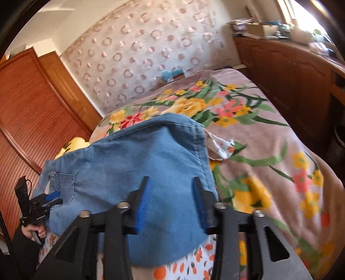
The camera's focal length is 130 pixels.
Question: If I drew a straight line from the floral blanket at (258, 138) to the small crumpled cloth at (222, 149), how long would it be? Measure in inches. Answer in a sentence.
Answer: They're about 5.7 inches apart.

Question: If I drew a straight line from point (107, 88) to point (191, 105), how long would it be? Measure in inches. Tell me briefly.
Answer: Roughly 65.7 inches.

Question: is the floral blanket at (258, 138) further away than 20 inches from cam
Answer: No.

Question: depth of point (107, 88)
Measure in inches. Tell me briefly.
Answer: About 69.6 inches.

